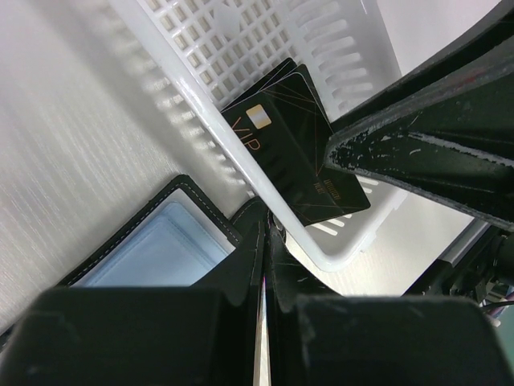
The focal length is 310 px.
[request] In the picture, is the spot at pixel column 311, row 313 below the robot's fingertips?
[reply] yes
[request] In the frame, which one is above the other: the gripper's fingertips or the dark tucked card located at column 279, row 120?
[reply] the dark tucked card located at column 279, row 120
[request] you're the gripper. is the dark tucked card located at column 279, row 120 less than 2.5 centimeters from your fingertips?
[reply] no
